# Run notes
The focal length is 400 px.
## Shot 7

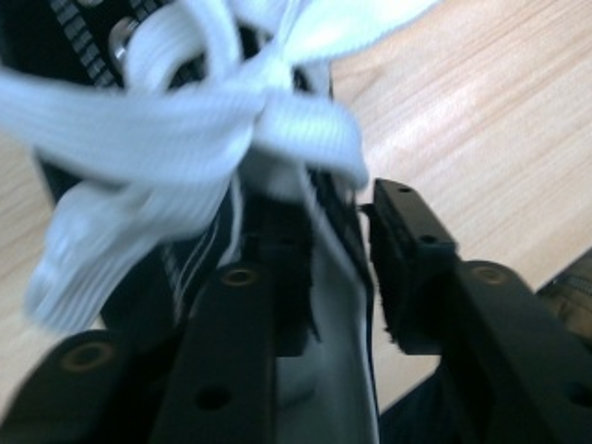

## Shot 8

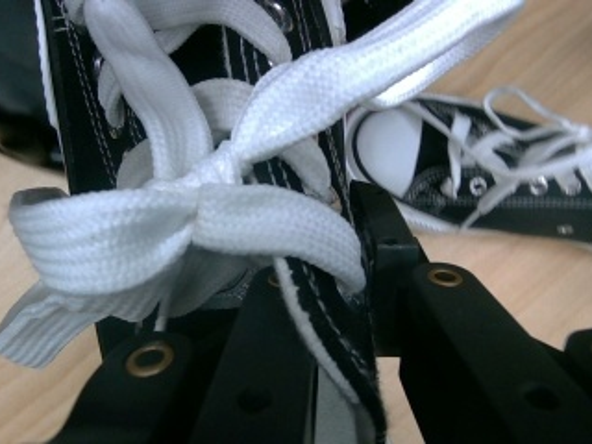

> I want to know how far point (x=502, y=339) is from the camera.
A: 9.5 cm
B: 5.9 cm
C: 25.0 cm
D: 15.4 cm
B
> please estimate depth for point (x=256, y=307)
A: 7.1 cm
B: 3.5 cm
A
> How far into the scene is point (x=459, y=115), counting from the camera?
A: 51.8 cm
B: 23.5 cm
B
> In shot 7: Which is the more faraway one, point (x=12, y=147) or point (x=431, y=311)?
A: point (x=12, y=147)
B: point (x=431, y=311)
A
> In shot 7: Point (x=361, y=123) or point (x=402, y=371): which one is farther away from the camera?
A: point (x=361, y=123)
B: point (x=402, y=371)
B
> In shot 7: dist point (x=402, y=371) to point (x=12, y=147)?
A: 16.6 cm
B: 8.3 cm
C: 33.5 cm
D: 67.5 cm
A
